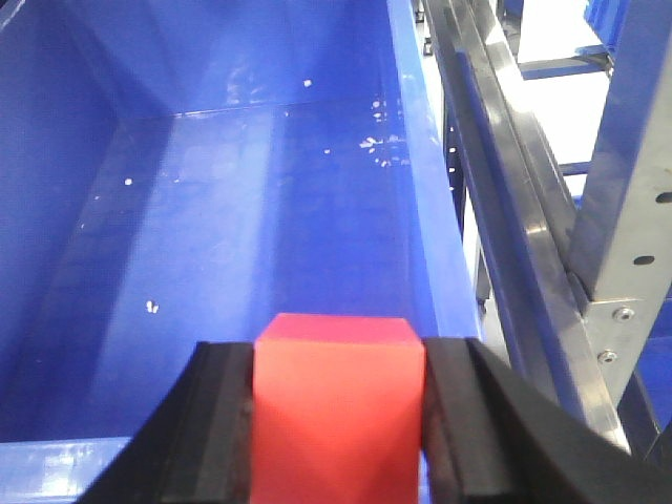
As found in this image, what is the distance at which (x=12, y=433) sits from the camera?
0.375 metres

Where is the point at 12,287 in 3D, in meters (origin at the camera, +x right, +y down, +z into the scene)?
(-0.256, 0.042, 0.412)

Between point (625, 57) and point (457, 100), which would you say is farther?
point (457, 100)

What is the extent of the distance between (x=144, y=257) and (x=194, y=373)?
1.305 ft

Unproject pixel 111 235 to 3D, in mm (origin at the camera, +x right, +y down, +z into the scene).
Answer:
(-210, 2, 488)

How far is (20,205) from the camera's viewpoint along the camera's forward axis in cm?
42.9

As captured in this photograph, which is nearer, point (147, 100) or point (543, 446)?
point (543, 446)

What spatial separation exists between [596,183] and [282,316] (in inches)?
10.46

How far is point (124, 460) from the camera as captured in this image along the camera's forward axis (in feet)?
0.243

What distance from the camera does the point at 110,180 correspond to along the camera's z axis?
53.8 centimetres

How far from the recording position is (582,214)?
0.345 m

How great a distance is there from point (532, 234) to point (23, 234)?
41.2 centimetres

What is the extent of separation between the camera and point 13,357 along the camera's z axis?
0.405 m

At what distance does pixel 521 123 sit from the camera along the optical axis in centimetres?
51.6

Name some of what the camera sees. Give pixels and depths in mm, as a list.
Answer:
- red block [338,403]: 99 mm

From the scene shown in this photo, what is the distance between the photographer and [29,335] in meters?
0.423

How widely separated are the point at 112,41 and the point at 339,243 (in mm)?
322
